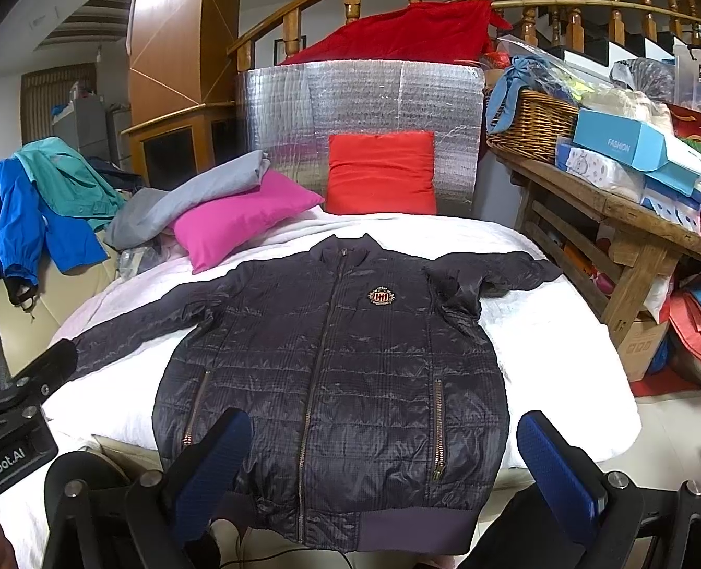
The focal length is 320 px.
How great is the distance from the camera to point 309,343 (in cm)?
47.8

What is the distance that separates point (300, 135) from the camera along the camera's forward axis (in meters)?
1.265

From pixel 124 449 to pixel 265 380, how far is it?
0.312m

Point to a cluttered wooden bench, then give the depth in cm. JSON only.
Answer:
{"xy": [631, 209], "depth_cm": 45.0}

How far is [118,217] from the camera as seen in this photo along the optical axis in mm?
825

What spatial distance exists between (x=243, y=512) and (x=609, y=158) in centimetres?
96.5

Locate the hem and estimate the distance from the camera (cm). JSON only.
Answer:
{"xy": [375, 525], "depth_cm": 31.6}

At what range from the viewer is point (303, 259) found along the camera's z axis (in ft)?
2.401

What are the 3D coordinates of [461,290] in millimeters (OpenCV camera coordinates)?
(174, 7, 483)

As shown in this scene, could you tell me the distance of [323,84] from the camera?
3.706 feet

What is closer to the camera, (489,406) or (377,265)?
(489,406)

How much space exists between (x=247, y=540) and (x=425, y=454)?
53.7 centimetres

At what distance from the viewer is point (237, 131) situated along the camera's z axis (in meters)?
1.254

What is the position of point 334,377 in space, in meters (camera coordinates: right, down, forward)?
(-0.022, 0.126, 0.422)

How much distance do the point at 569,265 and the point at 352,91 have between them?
42.32 inches

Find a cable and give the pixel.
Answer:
(270, 557)

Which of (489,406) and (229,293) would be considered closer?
(489,406)

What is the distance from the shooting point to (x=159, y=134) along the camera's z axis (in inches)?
41.60

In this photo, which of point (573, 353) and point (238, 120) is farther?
point (238, 120)

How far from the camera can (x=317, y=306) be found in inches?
22.35
